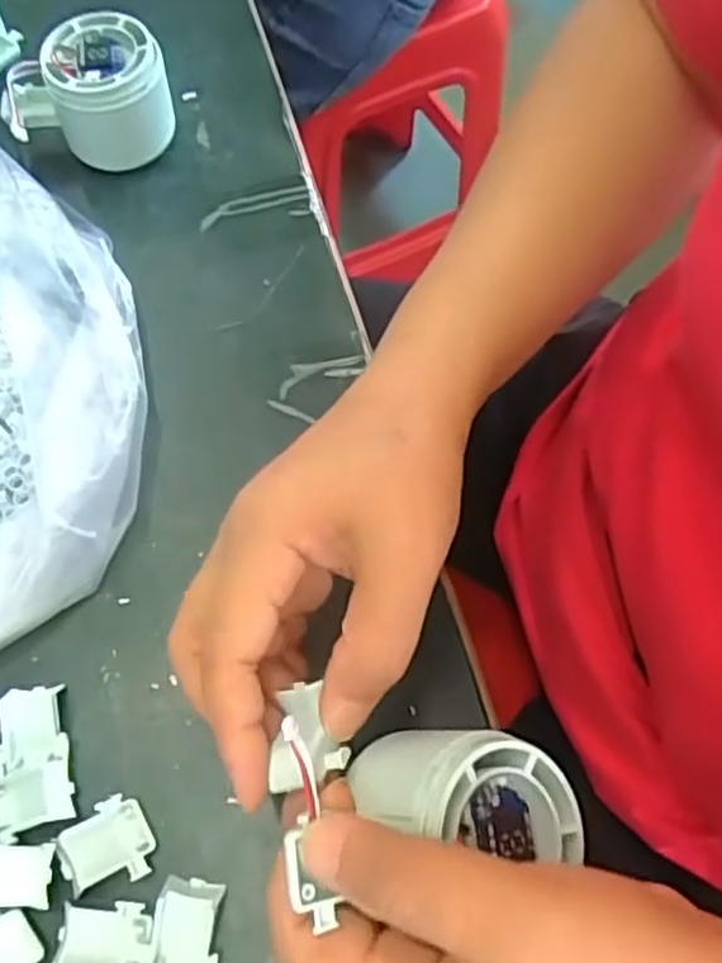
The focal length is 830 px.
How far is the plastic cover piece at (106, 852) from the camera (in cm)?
29.7
